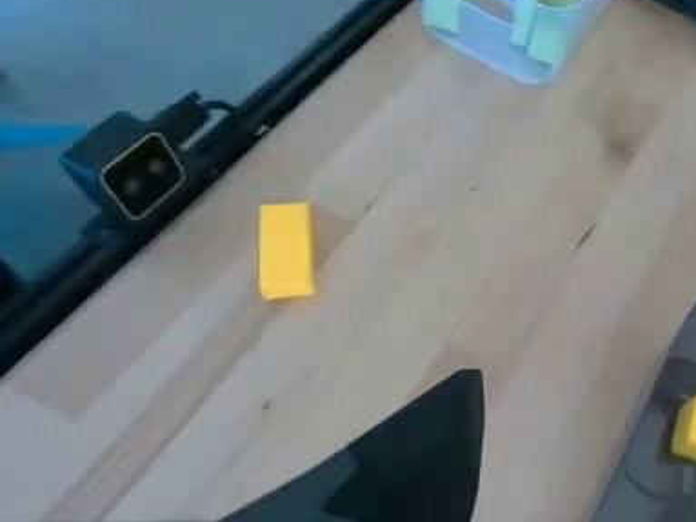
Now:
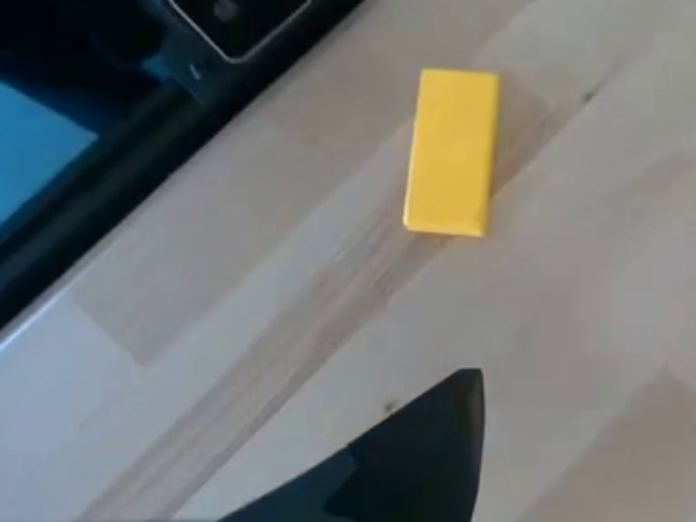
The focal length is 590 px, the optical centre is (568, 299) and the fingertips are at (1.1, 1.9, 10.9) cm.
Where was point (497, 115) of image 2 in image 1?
[311, 225]
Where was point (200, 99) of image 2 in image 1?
[108, 247]
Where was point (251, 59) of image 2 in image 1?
[146, 216]
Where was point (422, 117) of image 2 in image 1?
[264, 232]
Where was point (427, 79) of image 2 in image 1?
[264, 210]
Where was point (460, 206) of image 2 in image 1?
[296, 278]
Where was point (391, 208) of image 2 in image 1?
[250, 290]
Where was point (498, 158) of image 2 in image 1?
[316, 250]
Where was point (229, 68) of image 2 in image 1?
[131, 224]
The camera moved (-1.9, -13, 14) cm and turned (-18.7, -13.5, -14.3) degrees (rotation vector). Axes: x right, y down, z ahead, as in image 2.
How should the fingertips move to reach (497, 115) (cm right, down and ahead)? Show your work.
Match in image 1: (311, 225)
Lens distortion: small
With the camera's turn undone = (311, 225) rotated by (18.7, 13.5, 14.3) degrees = (495, -22)
Parallax in y = -22 - 115 = -137 px
Pixels from centre = -22 - 299 = -321 px
Depth = (focal length * move down - pixels from centre * move ahead) / parallax = (590 * (-13) - (-321) * 14) / (-137) = (-7670 - (-4494)) / (-137) = -3176 / (-137) = 23.2 cm
Right of the camera = (x - centre x) * depth / focal length = (497 - 568) * 23.2 / 590 = -2.8 cm
Down from the camera = (y - centre y) * depth / focal length = (115 - 299) * 23.2 / 590 = -7.2 cm
Offset = (right, down, depth) - fingertips = (-2.8, -7.2, 23.2) - (1.1, 1.9, 10.9) = (-3.9, -9.1, 12.3) cm
Between the fingers? no
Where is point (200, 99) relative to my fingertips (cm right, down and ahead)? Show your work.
Match in image 1: (108, 247)
Lens distortion: small
With the camera's turn undone = (108, 247) rotated by (18.7, 13.5, 14.3) degrees = (312, -33)
Parallax in y = -33 - 99 = -132 px
Pixels from centre = -33 - 299 = -332 px
Depth = (focal length * move down - pixels from centre * move ahead) / parallax = (590 * (-13) - (-332) * 14) / (-132) = (-7670 - (-4648)) / (-132) = -3022 / (-132) = 22.9 cm
Right of the camera ~ -14.5 cm
Down from the camera ~ -7.9 cm
Offset = (right, down, depth) - fingertips = (-14.5, -7.9, 22.9) - (1.1, 1.9, 10.9) = (-15.6, -9.8, 12.0) cm
Between the fingers? no
